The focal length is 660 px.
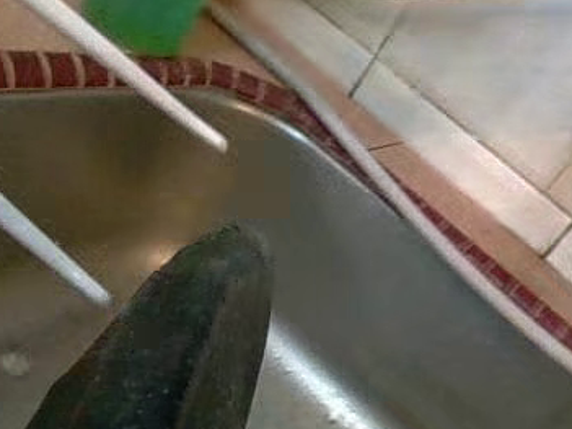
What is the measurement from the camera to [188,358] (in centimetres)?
6.5

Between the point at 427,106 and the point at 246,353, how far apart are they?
40.9 cm

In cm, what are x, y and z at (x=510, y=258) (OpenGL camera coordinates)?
(14.7, -2.9, -41.3)

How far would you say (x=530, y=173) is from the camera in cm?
43.6

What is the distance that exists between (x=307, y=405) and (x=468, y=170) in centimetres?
19.8

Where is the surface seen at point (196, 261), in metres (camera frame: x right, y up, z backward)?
(-0.011, -0.006, -0.082)

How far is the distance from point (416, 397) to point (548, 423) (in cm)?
8.4

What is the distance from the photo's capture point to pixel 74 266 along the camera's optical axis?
0.14 meters

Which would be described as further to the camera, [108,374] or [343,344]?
[343,344]

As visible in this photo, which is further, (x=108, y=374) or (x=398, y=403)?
(x=398, y=403)

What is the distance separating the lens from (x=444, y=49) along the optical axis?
1.486 feet

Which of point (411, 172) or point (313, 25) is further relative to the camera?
point (313, 25)

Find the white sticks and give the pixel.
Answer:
(44,8)

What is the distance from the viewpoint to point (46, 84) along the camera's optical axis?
0.32 m

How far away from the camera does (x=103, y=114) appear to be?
35.7cm

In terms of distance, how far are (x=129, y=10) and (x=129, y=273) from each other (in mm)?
169

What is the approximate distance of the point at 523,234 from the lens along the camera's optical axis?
445mm

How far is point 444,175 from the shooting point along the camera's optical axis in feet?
1.53
